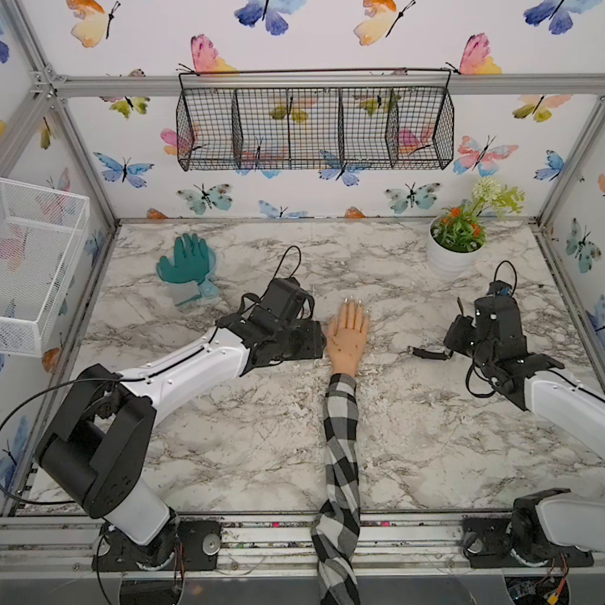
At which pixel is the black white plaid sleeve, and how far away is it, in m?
(341, 509), 0.745 m
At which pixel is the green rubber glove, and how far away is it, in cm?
(195, 260), 114.1 cm
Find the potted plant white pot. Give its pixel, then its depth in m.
(457, 234), 0.998 m
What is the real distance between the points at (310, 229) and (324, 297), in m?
0.223
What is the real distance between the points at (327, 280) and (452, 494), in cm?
52.4
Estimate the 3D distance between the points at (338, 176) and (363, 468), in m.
0.688
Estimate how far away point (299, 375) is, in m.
0.953
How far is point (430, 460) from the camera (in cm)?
84.4
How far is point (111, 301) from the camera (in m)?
1.077
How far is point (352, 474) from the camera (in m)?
0.800
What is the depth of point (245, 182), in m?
1.186
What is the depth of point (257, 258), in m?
1.155
